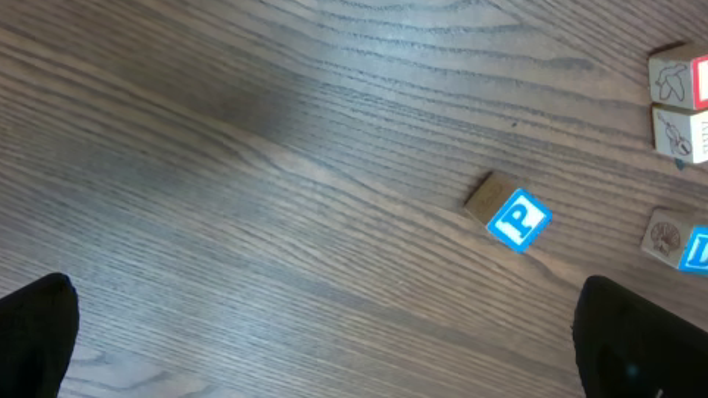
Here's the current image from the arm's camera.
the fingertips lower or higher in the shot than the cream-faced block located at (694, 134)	lower
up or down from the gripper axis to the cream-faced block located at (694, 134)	down
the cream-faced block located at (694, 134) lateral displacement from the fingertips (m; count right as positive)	+0.218
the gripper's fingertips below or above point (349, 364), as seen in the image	above
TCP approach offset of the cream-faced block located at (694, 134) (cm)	17.6
